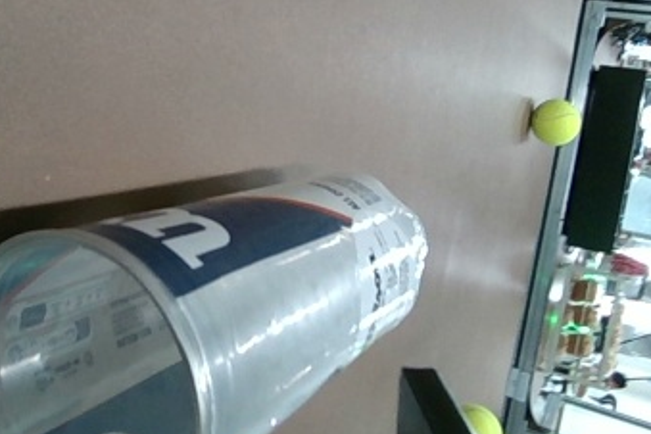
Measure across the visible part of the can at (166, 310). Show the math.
Actual span: about 7.6 cm
Opposite edges: (89, 224), (274, 430)
Apparent span = sqrt((274 - 89)^2 + (430 - 224)^2) = 277 px
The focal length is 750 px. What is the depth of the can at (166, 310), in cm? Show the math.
Distance from the camera = focal length * actual span / apparent span = 750 * 7.6 / 277 = 20.6 cm
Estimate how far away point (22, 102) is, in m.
0.20
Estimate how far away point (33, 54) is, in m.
0.20
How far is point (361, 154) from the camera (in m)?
0.46
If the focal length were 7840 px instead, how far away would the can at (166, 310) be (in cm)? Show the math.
Distance from the camera = focal length * actual span / apparent span = 7840 * 7.6 / 277 = 215.1 cm
